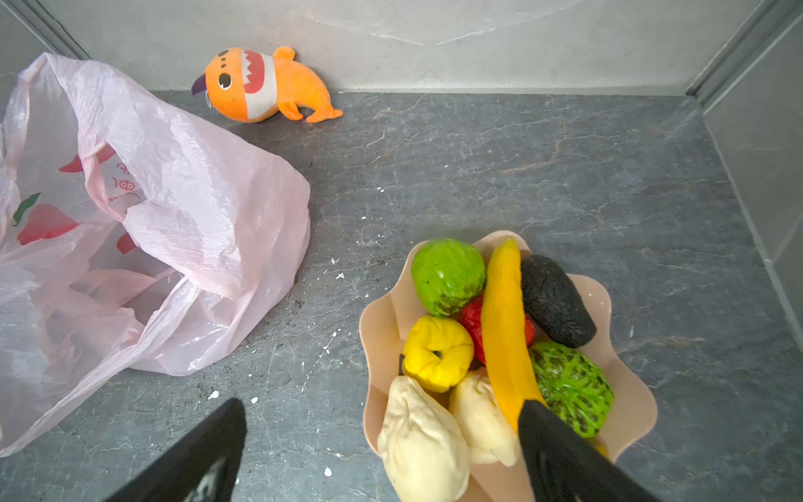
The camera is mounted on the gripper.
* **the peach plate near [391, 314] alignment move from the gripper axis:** 0.3 centimetres to the right and 10.5 centimetres down
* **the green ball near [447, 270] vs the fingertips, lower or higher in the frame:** higher
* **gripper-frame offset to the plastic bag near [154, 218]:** 18.4 centimetres to the left, 1.1 centimetres up and 14.4 centimetres forward
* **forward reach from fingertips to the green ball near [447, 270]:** 16.2 centimetres
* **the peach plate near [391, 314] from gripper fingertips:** 21.0 centimetres
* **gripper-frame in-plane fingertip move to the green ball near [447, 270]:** 5.4 centimetres to the right and 4.3 centimetres down
